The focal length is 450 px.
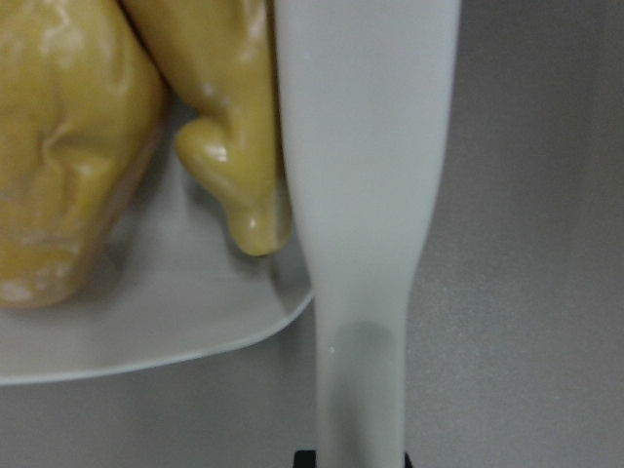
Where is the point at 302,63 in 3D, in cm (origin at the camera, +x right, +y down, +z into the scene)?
(-0.2, -3.8, 10.1)

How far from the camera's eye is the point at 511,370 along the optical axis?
194 millimetres

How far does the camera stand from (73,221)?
0.408 ft

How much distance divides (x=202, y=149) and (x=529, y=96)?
10.9 centimetres

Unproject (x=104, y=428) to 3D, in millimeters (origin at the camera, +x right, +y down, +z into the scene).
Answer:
(-100, 94, 217)

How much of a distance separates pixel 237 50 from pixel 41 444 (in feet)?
0.722

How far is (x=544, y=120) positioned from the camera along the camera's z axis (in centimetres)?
15.3

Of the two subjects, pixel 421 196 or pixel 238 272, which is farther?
pixel 238 272

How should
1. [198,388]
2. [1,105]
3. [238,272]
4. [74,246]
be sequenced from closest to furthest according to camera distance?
[1,105], [74,246], [238,272], [198,388]

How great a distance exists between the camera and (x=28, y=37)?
0.337ft

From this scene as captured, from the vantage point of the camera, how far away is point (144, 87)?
0.388 ft

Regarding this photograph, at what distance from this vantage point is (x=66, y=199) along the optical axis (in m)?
0.121

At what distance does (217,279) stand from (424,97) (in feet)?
0.359

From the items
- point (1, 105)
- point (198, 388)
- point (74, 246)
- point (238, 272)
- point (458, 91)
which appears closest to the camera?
point (1, 105)

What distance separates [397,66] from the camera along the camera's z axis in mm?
99

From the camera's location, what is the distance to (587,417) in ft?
0.663

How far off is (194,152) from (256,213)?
2.5 centimetres

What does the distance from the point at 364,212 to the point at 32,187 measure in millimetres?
86

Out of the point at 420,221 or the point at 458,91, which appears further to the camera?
the point at 458,91

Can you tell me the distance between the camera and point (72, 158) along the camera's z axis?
0.387ft

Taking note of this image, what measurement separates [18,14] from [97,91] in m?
0.022

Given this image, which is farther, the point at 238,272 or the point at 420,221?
the point at 238,272

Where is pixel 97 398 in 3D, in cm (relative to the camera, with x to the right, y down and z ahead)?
(-10.0, 7.7, 20.9)
